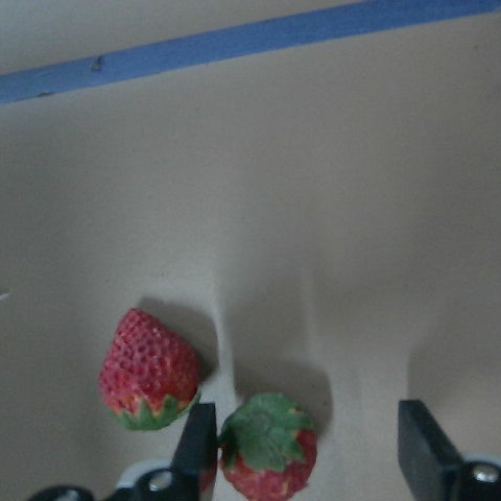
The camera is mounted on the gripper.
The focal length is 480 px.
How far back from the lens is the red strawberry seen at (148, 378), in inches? 5.8
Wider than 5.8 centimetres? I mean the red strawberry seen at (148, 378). nope
